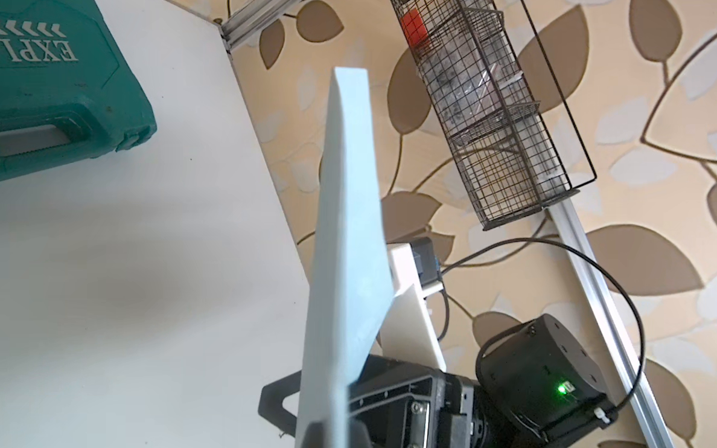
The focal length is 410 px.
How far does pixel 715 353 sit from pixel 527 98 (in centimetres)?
40.6

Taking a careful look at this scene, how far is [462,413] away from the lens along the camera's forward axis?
256mm

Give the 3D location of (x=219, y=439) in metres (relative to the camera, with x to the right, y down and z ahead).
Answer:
(-0.149, 0.215, 0.428)

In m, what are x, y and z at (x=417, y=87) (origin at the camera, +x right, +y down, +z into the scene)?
(0.097, -0.216, 0.683)

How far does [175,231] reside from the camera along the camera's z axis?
0.470 metres

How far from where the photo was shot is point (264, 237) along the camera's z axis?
0.620 m

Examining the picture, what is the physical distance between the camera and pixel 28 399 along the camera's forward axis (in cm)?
29.0

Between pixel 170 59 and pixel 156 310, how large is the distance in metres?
0.353

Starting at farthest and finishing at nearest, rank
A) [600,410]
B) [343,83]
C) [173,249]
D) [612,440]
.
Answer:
[612,440], [173,249], [600,410], [343,83]

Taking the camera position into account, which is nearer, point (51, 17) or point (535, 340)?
point (535, 340)

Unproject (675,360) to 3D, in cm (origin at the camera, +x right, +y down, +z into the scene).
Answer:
(43.6, 17.6, 58.8)

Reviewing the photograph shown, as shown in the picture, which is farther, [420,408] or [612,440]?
[612,440]

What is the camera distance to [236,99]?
68.5 cm

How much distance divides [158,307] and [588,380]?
387 millimetres

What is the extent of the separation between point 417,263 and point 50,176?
0.342 m

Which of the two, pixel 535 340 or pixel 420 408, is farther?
pixel 535 340

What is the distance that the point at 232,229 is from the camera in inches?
22.13

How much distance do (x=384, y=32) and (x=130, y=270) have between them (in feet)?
1.762

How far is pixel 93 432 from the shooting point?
322 mm

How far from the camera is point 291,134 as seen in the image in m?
0.775

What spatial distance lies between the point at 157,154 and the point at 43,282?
0.203 meters

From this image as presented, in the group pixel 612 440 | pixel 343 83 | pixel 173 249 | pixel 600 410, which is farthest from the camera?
pixel 612 440

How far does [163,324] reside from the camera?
0.413m
